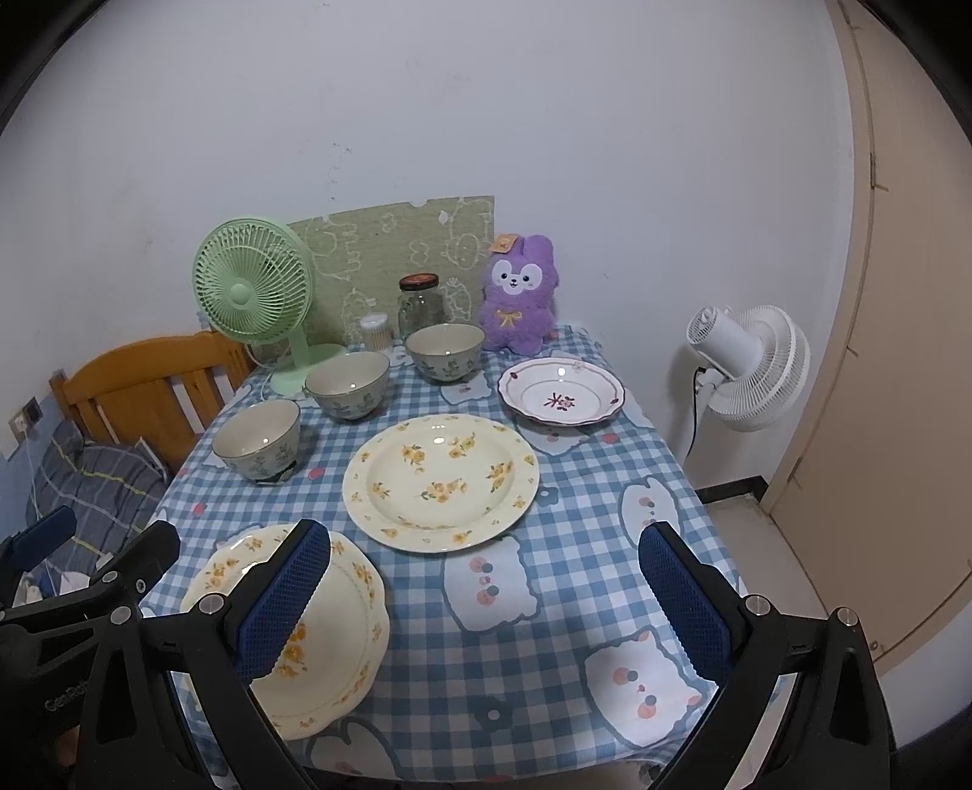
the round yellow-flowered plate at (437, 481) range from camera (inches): 16.1
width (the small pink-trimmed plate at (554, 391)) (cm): 17.5
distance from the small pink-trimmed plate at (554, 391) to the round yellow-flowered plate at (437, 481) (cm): 23.6
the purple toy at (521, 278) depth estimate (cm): 61.5
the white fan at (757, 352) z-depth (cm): 60.0
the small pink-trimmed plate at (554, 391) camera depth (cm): 54.7
